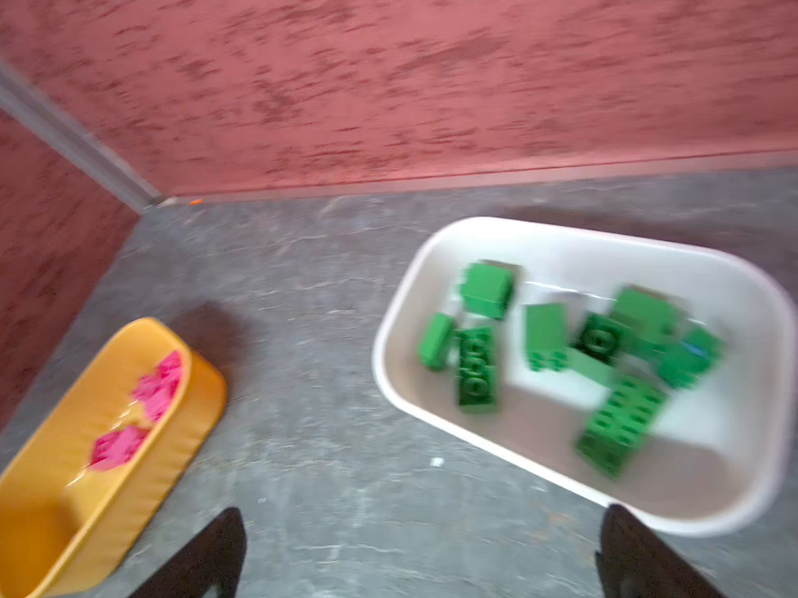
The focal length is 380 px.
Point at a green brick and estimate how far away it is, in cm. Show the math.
Position in the image: (435, 342)
Edge pixels: (428, 367), (445, 314)
Apparent size = sqrt((445 - 428)^2 + (367 - 314)^2) = 56 px
Actual size ≈ 4.4 cm
Depth = focal length * actual size / apparent size = 380 * 4.4 / 56 = 29.9 cm
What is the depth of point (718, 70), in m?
0.300
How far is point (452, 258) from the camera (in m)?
0.342
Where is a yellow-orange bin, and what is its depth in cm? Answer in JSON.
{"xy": [63, 518], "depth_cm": 41.9}
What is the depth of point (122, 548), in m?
0.362
